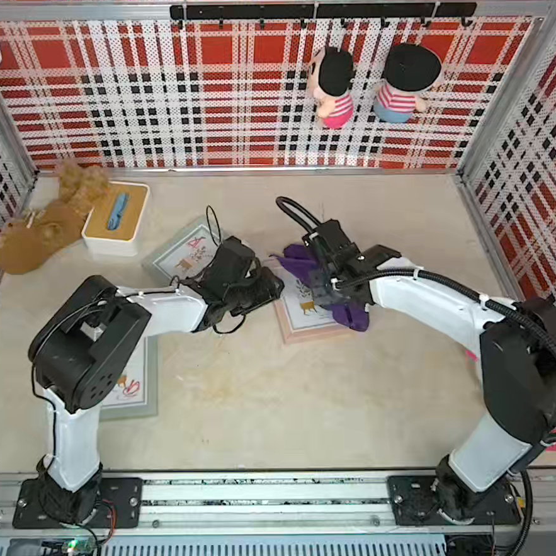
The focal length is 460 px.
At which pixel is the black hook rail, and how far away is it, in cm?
(424, 10), 90.1 cm
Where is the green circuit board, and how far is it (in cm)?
(55, 550), 72.9 cm
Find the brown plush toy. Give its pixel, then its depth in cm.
(27, 240), 99.0 cm
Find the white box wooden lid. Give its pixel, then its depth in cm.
(96, 237), 105.3 cm
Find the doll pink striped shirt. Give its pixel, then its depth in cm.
(331, 71), 95.9 cm
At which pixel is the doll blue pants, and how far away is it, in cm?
(409, 68), 94.2 cm
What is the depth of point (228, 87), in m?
1.094
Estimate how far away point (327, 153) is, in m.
1.273
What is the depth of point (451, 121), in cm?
116.8
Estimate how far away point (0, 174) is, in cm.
114.6
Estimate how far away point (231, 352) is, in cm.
92.1
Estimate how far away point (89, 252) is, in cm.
107.1
